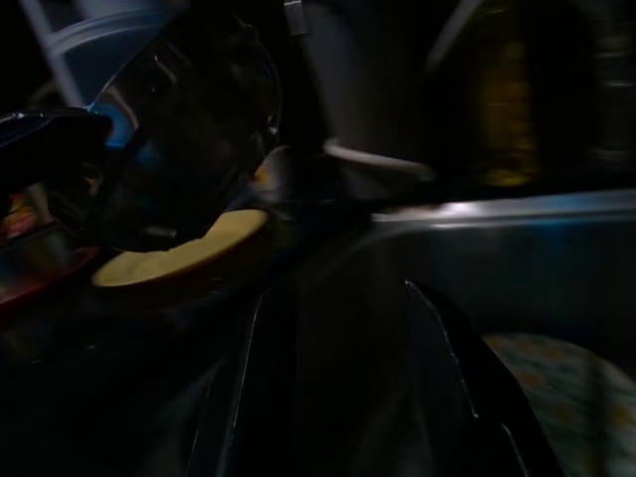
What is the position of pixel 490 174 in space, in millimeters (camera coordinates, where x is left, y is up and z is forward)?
(-190, 60, 437)

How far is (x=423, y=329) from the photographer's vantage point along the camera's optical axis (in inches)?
3.63

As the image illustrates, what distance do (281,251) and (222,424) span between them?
14.46 inches

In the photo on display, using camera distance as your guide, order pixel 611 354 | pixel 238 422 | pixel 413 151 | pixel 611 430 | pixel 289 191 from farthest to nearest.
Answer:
pixel 289 191
pixel 413 151
pixel 611 354
pixel 611 430
pixel 238 422

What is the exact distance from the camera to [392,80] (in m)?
0.440

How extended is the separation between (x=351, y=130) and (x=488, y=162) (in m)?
0.159

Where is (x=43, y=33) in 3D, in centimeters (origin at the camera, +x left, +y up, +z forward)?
(37.9, 27.2, 56.0)

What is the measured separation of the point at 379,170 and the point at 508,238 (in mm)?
160

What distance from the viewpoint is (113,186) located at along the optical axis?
0.672ft

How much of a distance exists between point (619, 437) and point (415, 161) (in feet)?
1.004

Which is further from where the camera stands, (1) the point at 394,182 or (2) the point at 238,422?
(1) the point at 394,182

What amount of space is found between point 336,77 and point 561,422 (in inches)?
15.84

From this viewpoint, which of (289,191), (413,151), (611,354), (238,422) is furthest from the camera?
(289,191)

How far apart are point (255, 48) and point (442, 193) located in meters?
0.282

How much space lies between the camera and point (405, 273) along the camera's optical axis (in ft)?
1.498

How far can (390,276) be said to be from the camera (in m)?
0.456

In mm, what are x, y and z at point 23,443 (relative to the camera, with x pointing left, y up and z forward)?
(169, -124, 232)

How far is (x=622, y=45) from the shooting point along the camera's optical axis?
1.125 feet

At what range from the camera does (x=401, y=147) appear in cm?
46.0

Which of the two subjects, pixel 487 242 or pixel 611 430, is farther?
pixel 487 242

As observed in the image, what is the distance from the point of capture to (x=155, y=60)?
0.210 meters

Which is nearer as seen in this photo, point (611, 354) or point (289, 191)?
point (611, 354)

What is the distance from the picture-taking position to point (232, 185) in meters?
0.282
